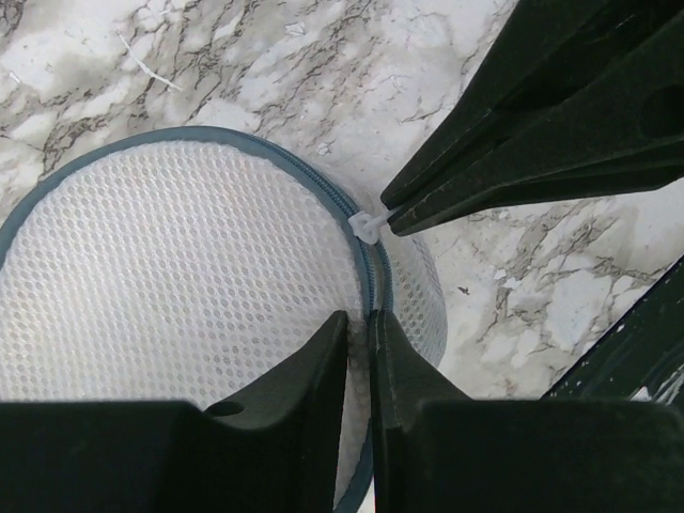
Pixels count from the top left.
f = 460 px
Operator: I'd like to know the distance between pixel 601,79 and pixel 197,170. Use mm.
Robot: 121
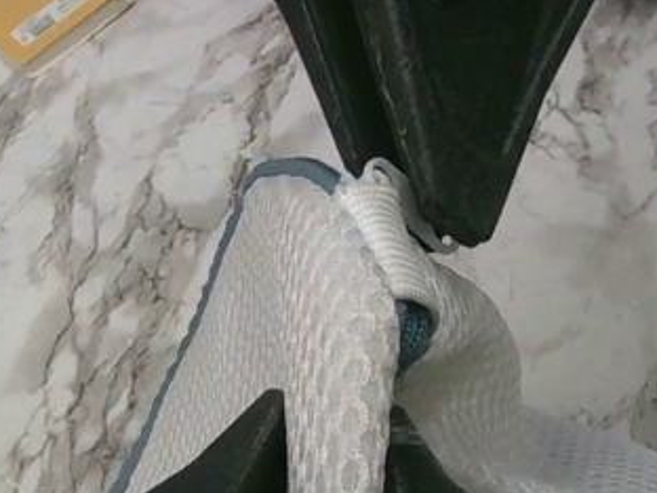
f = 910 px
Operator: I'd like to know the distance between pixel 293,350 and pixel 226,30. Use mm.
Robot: 427
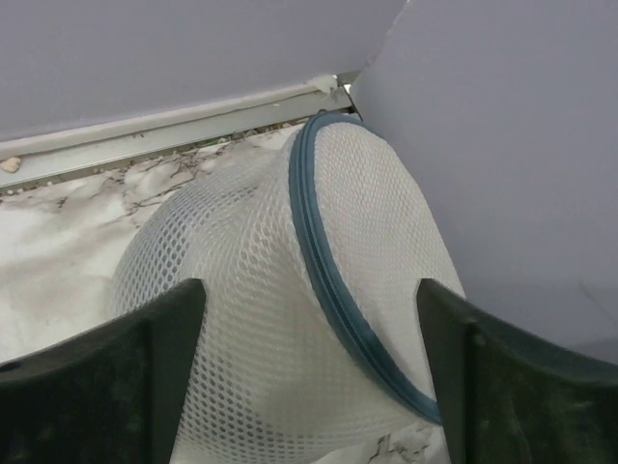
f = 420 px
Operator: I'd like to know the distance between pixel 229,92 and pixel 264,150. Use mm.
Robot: 55
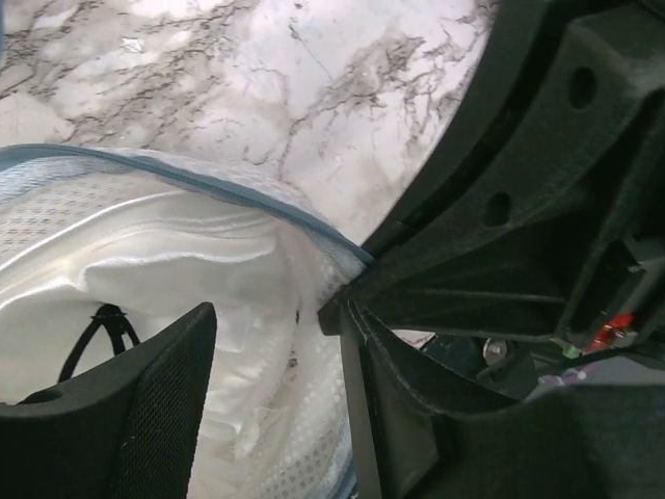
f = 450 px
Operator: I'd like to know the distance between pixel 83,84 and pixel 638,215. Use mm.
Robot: 238
